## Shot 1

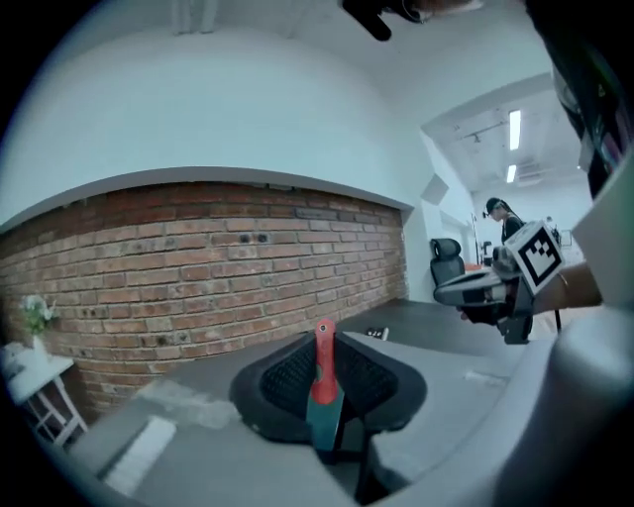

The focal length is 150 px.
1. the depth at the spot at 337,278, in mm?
761 millimetres
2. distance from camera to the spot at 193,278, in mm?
445 millimetres
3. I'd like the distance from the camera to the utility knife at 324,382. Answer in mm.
95 millimetres
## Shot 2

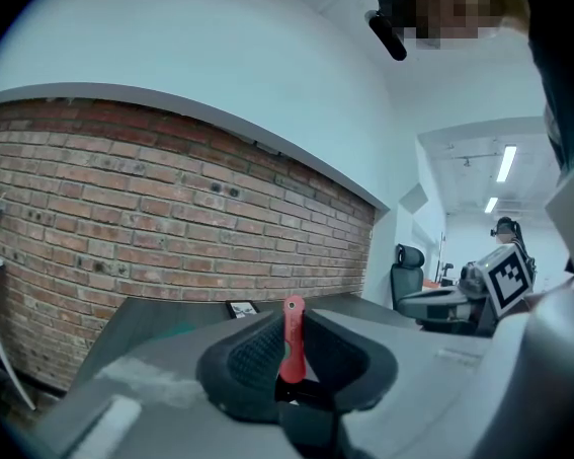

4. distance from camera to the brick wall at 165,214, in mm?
446 millimetres
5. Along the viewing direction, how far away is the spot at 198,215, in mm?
508 millimetres
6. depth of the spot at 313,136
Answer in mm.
596 millimetres
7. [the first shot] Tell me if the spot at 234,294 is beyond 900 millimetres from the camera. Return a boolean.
False
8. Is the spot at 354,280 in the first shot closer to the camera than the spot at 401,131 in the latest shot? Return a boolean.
True
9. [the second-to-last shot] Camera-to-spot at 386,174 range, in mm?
838 millimetres
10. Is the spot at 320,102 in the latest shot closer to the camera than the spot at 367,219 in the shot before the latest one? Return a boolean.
True
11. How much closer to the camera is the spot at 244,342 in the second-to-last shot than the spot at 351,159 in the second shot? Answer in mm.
231 millimetres
